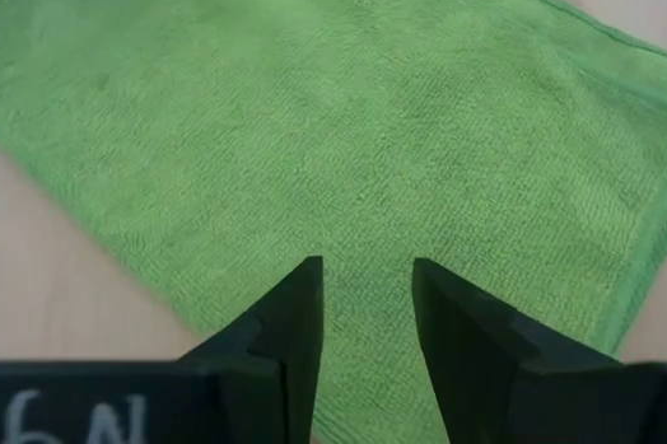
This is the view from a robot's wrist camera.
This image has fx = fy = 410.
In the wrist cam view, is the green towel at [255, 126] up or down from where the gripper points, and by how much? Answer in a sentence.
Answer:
Nudge it 3.0 cm up.
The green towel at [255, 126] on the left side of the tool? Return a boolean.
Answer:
true
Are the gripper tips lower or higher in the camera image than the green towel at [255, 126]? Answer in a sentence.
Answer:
The gripper tips are lower in the camera image.
